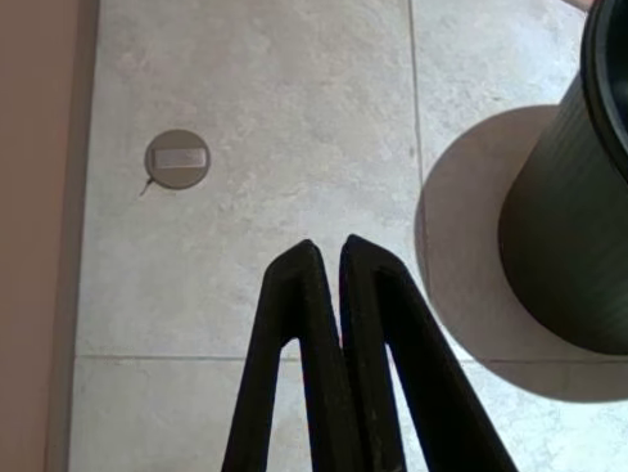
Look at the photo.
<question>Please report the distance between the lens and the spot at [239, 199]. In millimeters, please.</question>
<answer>767</answer>
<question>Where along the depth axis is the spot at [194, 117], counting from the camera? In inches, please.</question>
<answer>31.2</answer>
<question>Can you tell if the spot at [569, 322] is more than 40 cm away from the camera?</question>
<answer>Yes</answer>
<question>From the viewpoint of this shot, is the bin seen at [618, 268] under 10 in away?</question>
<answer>No</answer>
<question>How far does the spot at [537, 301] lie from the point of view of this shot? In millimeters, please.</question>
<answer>725</answer>
